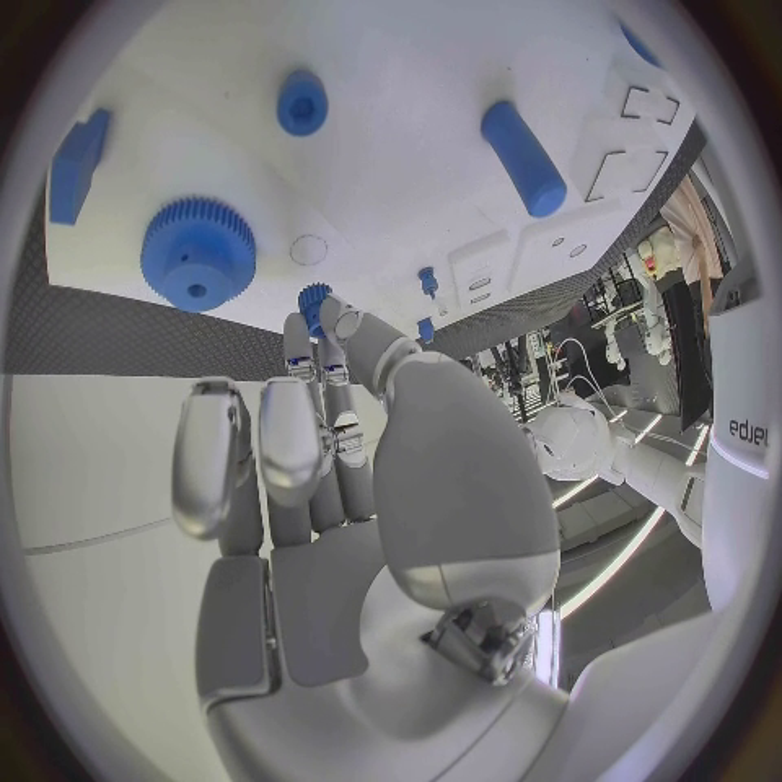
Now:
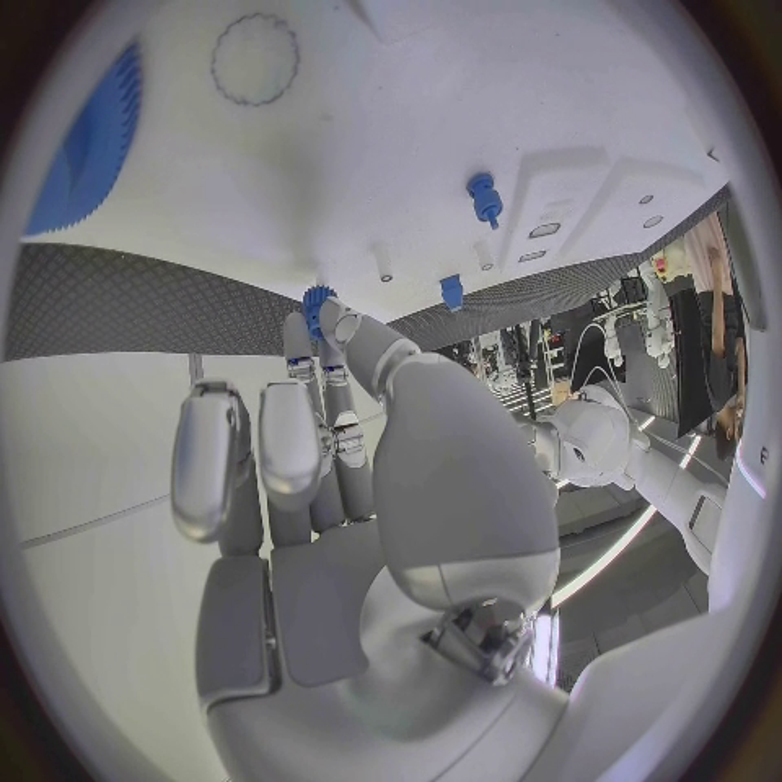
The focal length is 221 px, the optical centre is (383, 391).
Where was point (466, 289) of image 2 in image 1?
[436, 327]
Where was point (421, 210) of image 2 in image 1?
[391, 292]
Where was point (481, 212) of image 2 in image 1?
[425, 290]
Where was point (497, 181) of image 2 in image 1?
[434, 269]
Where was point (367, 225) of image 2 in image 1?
[361, 304]
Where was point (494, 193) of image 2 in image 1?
[433, 278]
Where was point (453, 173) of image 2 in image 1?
[405, 273]
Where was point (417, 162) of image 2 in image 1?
[384, 274]
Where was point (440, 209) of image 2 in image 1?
[403, 289]
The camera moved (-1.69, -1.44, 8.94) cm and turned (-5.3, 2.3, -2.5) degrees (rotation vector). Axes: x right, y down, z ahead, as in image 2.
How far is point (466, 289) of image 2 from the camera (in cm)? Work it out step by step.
Same point in image 1: (436, 327)
Lens distortion: too large to triangulate
Depth: about 23.0 cm
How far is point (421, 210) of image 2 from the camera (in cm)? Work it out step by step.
Same point in image 1: (391, 292)
Lens distortion: too large to triangulate
Depth: about 10.4 cm
